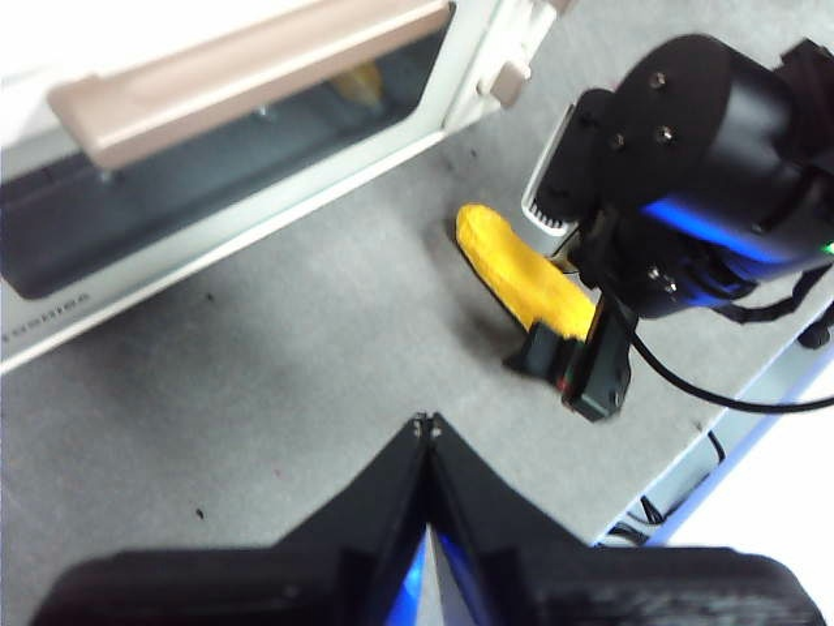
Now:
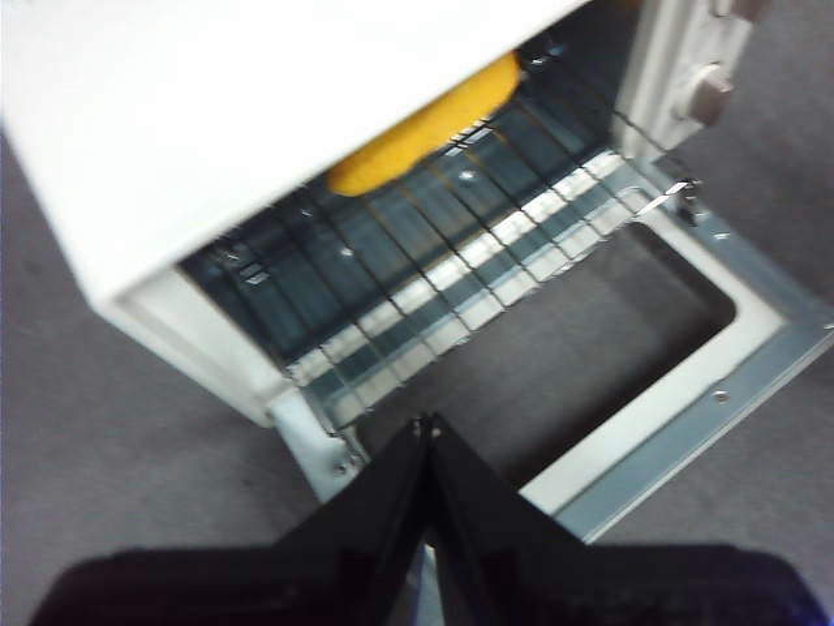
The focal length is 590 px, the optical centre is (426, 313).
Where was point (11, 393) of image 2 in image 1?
out of view
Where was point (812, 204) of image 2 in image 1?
hidden
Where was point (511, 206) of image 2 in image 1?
[308, 156]
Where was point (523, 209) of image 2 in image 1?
[321, 161]
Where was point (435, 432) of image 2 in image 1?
on the gripper
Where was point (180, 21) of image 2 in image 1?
out of view
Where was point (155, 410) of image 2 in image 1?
out of view
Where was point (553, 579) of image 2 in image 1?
on the gripper
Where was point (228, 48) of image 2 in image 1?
out of view
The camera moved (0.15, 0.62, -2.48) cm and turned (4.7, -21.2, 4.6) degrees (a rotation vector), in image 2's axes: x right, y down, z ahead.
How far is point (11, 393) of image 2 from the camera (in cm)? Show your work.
Match in image 1: out of view, so can't triangulate
Estimated depth ≈ 42.1 cm
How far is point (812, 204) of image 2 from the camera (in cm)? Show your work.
Match in image 1: hidden, so can't triangulate
Estimated depth ≈ 41.4 cm
